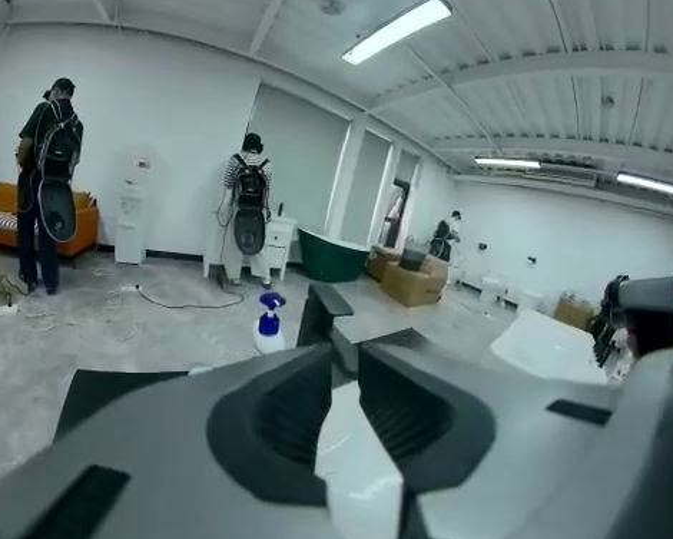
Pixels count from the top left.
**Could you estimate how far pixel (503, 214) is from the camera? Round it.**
3.9 metres

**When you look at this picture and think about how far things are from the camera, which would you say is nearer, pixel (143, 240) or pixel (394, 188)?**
pixel (143, 240)

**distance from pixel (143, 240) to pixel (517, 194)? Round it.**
6.5 metres

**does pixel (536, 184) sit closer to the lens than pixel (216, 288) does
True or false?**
false

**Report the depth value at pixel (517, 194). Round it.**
3.6 metres

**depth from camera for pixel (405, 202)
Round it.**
4.4 metres

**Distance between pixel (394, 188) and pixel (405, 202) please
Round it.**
0.4 metres

